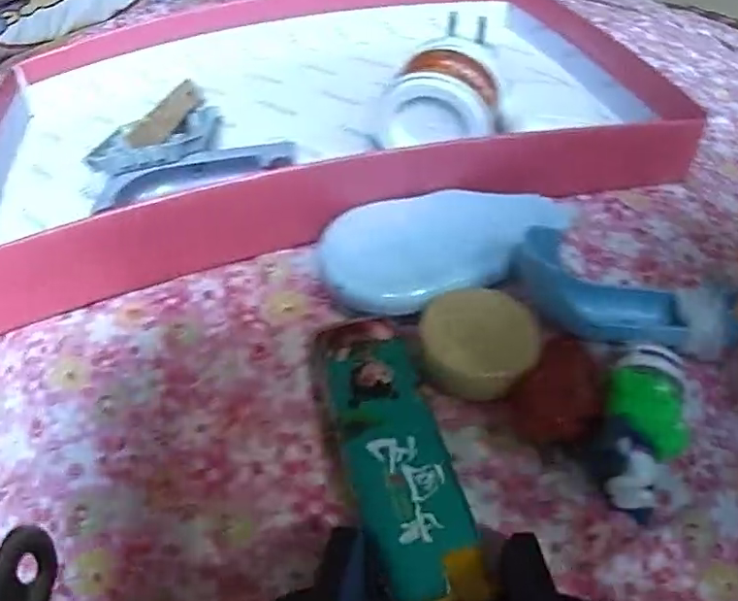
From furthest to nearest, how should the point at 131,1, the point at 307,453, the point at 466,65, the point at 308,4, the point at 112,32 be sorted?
the point at 131,1 > the point at 308,4 > the point at 112,32 > the point at 466,65 > the point at 307,453

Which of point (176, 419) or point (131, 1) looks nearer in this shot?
point (176, 419)

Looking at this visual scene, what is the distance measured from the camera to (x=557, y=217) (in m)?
0.178

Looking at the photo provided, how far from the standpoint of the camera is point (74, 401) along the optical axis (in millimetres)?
149

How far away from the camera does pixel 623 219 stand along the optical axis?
198 millimetres

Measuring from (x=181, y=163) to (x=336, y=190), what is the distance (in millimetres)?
59

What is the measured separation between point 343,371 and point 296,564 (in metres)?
0.047

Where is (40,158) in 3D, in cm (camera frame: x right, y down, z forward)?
(-15.0, -6.9, 23.8)

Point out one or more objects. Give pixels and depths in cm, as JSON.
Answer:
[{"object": "green tube", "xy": [406, 472], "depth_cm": 12.1}]

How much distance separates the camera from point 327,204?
0.176 meters

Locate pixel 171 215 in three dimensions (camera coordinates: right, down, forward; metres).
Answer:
(-0.056, -0.025, 0.161)

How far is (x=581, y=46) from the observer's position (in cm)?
26.6

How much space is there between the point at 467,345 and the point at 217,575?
0.080 metres

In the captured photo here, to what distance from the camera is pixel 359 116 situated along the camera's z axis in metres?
0.243

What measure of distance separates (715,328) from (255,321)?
0.130 metres

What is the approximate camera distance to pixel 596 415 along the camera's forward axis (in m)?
0.126

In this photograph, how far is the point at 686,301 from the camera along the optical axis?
152mm
